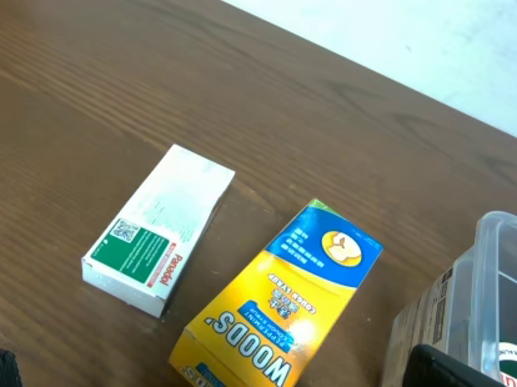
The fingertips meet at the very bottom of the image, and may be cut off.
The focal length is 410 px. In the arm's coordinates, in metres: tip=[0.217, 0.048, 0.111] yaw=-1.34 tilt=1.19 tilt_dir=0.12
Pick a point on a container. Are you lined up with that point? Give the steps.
Container: at (495, 305)
Where the gripper would land, going straight down: below the image
Error right in the image ≈ 0.139 m
Error up in the image ≈ 0.051 m
Image right, in the arm's axes = (cos(yaw), sin(yaw)) = (cos(-1.34), sin(-1.34)) = (0.229, -0.973)
Image up, in the arm's axes = (-sin(yaw), cos(yaw)) = (0.973, 0.229)
Move = error right × image right + error up × image up = 0.139 × (0.229, -0.973) + 0.051 × (0.973, 0.229) = (0.081, -0.124) m
Goal = tip + move = (0.217, 0.048) + (0.081, -0.124) = (0.298, -0.076) m
Length of the move = √(0.081² + (-0.124)²) = 0.148 m
Lined up (within 0.02 m)? 0.148 ≥ 0.02, so no
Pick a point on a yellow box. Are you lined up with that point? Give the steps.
Yellow box: at (251, 341)
Where the gripper would land, going straight down: below the image
Error right in the image ≈ 0.049 m
Error up in the image ≈ 0.050 m
Image right, in the arm's axes = (cos(yaw), sin(yaw)) = (cos(-1.34), sin(-1.34)) = (0.229, -0.973)
Image up, in the arm's axes = (-sin(yaw), cos(yaw)) = (0.973, 0.229)
Move = error right × image right + error up × image up = 0.049 × (0.229, -0.973) + 0.050 × (0.973, 0.229) = (0.060, -0.036) m
Goal = tip + move = (0.217, 0.048) + (0.060, -0.036) = (0.277, 0.012) m
Length of the move = √(0.060² + (-0.036)²) = 0.070 m
Lined up (within 0.02 m)? 0.070 ≥ 0.02, so no
